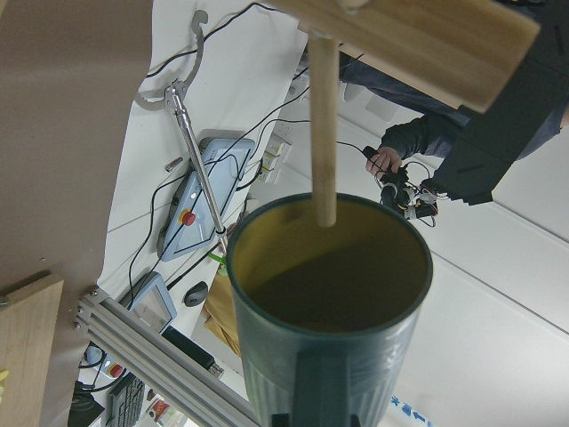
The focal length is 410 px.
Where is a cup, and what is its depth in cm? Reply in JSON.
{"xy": [313, 302], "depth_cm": 20.8}
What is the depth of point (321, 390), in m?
0.114
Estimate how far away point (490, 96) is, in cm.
11.5
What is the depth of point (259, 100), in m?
0.934
